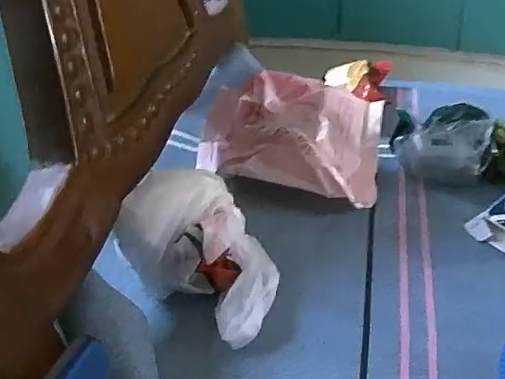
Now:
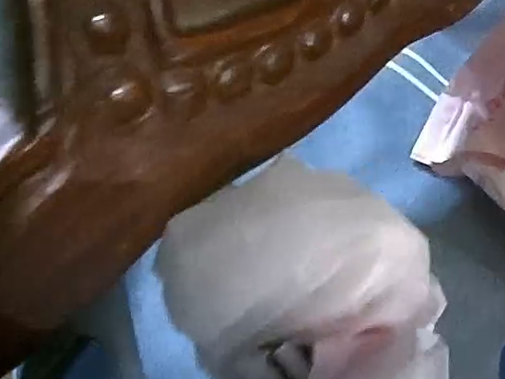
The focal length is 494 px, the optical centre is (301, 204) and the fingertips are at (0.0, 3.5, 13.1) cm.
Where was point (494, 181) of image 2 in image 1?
[243, 168]
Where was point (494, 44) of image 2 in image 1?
[219, 106]
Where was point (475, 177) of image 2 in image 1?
[233, 172]
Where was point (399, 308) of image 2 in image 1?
[224, 202]
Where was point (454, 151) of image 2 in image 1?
[217, 165]
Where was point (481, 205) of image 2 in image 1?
[241, 182]
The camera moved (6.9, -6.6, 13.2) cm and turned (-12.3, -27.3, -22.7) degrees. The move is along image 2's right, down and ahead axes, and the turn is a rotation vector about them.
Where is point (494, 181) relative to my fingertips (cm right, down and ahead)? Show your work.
Same point in image 1: (243, 168)
Lens distortion: large, but it has little effect on this depth
Corrected for the turn = (243, 168) rotated by (12.3, 27.3, 22.7) degrees = (528, 81)
Parallax in y = 81 − 181 = -100 px
Pixels from centre = 81 − 204 = -123 px
Depth = (focal length × move down − pixels from centre × move ahead) ÷ parallax = (494 × (-6.6) − (-123) × 13.2) ÷ (-100) = (-3260.4 − (-1623.6)) ÷ (-100) = -1636.8 ÷ (-100) = 16.4 cm
Right of the camera ≈ 6.8 cm
Down from the camera ≈ -0.8 cm
From the fingertips = (right, down, depth) − fingertips = (6.8, -0.8, 16.4) − (0.0, 3.5, 13.1) = (6.8, -4.3, 3.3) cm
Between the fingers? no
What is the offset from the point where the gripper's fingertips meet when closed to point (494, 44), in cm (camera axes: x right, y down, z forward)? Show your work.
Same point in image 1: (219, 106)
Lens distortion: too large to triangulate
Depth ≈ 17.4 cm
Right of the camera ≈ 7.5 cm
Down from the camera ≈ -6.2 cm
From the fingertips = (right, down, depth) − fingertips = (7.5, -6.2, 17.4) − (0.0, 3.5, 13.1) = (7.5, -9.7, 4.3) cm
Between the fingers? no
